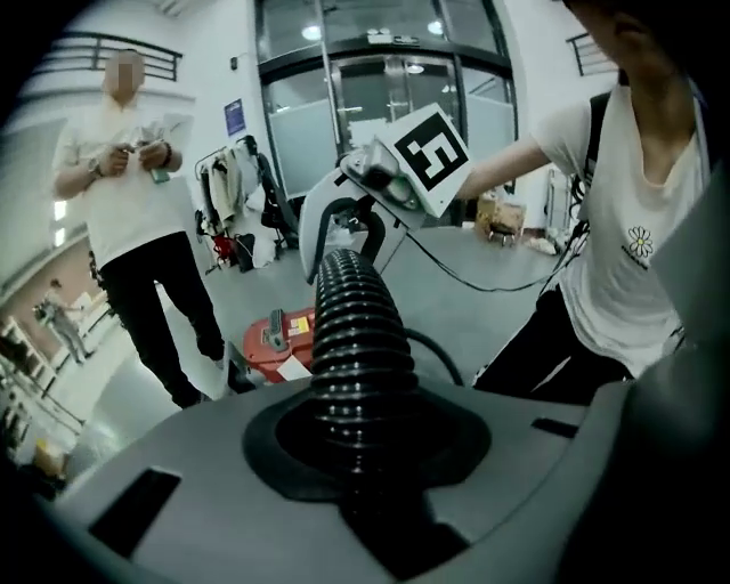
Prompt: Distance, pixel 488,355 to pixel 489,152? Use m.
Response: 2.837 m.

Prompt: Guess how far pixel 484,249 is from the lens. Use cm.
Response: 175.3 cm.

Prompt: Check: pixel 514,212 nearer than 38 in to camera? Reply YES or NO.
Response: NO.

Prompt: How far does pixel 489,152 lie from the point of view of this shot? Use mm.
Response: 1809 mm.

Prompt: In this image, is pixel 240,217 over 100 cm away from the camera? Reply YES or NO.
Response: YES.

